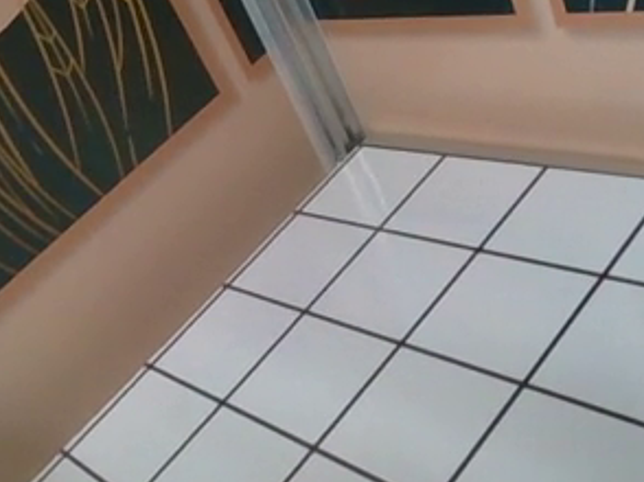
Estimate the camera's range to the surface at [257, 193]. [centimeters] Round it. That's 86 cm.
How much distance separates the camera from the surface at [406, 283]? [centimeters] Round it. Close to 67 cm.
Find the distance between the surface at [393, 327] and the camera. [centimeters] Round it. Its depth is about 64 cm.
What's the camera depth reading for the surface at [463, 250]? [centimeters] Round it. Looks like 67 cm.
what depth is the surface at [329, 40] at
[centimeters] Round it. 84 cm.
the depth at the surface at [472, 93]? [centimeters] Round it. Roughly 77 cm from the viewpoint.
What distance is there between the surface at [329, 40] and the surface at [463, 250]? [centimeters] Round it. Close to 28 cm.
